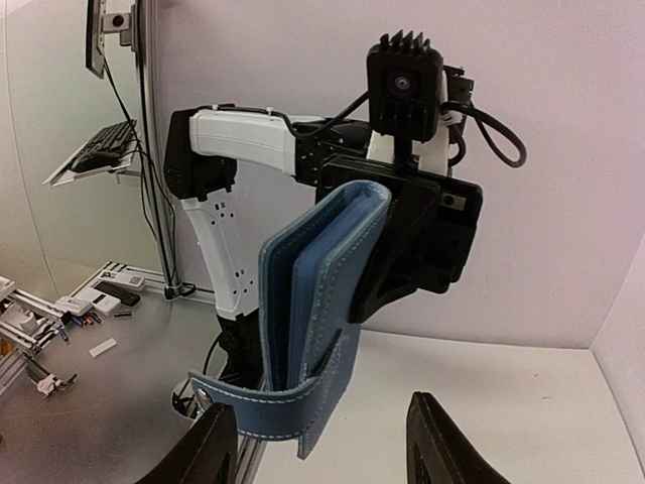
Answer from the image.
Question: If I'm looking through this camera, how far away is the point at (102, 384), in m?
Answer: Approx. 0.53 metres

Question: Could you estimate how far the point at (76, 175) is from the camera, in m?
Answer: Approx. 0.55 metres

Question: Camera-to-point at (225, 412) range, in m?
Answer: Approx. 0.08 metres

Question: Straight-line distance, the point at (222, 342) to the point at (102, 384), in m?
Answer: Approx. 0.27 metres

